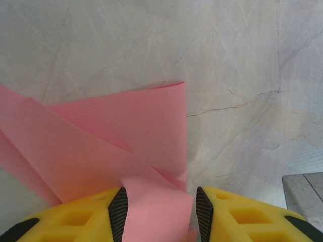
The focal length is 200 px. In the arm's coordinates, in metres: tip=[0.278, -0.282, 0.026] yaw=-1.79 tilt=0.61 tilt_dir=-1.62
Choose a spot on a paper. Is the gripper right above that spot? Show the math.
Paper: pixel (126, 131)
Spot straight below the gripper: (150, 186)
Error right in the picture ≈ -0.010 m
Error up in the picture ≈ 0.033 m
Picture right, in the arm's axes = (cos(yaw), sin(yaw)) = (cos(-1.79), sin(-1.79)) = (-0.217, -0.976)
Picture up, in the arm's axes = (-sin(yaw), cos(yaw)) = (0.976, -0.217)
Move = error right × picture right + error up × picture up = -0.010 × (-0.217, -0.976) + 0.033 × (0.976, -0.217) = (0.034, 0.003) m
Target = tip + move = (0.278, -0.282) + (0.034, 0.003) = (0.312, -0.279) m
Distance to move = √(0.034² + 0.003²) = 0.034 m
Lined up (within 0.02 m)? 0.034 ≥ 0.02, so no
